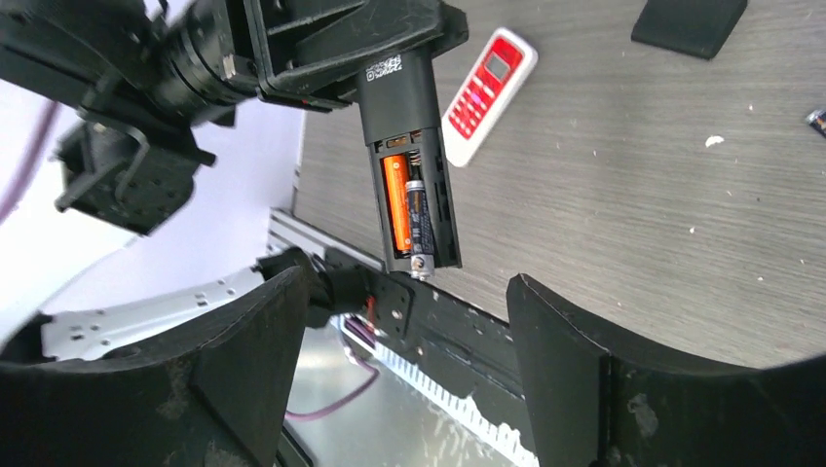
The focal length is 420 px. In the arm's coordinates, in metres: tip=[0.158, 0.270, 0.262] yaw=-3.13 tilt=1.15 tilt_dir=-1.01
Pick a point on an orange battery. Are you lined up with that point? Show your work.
Orange battery: at (396, 175)
Where the gripper would land if it went straight down: (663, 260)
Offset right in the picture ≈ -0.031 m
Offset up in the picture ≈ 0.043 m
Picture right, in the arm's axes = (cos(yaw), sin(yaw)) = (cos(-3.13), sin(-3.13)) = (-1.000, -0.012)
Picture up, in the arm's axes = (-sin(yaw), cos(yaw)) = (0.012, -1.000)
Move = offset right · picture right + offset up · picture up = -0.031 · (-1.000, -0.012) + 0.043 · (0.012, -1.000) = (0.032, -0.043) m
New position = tip + move = (0.158, 0.270) + (0.032, -0.043) = (0.190, 0.227) m
Distance to move = √(0.032² + (-0.043)²) = 0.054 m
Lined up (within 0.02 m)? 0.054 ≥ 0.02, so no
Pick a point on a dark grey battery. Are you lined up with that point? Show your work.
Dark grey battery: at (423, 268)
Where the gripper would land if it went straight down: (663, 260)
Offset right in the picture ≈ -0.022 m
Offset up in the picture ≈ 0.003 m
Picture right, in the arm's axes = (cos(yaw), sin(yaw)) = (cos(-3.13), sin(-3.13)) = (-1.000, -0.012)
Picture up, in the arm's axes = (-sin(yaw), cos(yaw)) = (0.012, -1.000)
Move = offset right · picture right + offset up · picture up = -0.022 · (-1.000, -0.012) + 0.003 · (0.012, -1.000) = (0.022, -0.003) m
New position = tip + move = (0.158, 0.270) + (0.022, -0.003) = (0.180, 0.267) m
Distance to move = √(0.022² + (-0.003)²) = 0.022 m
Lined up (within 0.02 m)? 0.022 ≥ 0.02, so no
